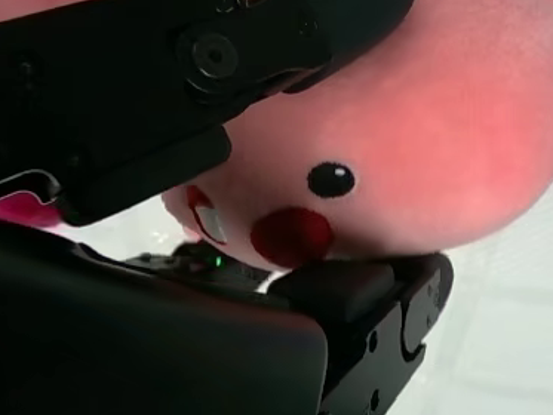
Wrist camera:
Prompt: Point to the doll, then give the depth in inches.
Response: [445, 97], 4.7 inches

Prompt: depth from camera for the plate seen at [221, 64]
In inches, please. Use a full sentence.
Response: The camera can't see the plate from here.

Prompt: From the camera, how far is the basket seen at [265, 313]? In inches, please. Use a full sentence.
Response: I can't tell, because I don't see any basket.

